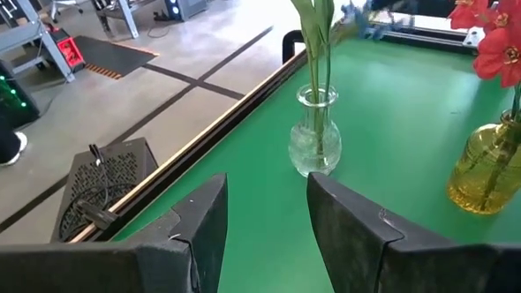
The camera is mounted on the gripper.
[INFO] claw tip to the amber vase at (484, 182) distance: 13.6 inches.
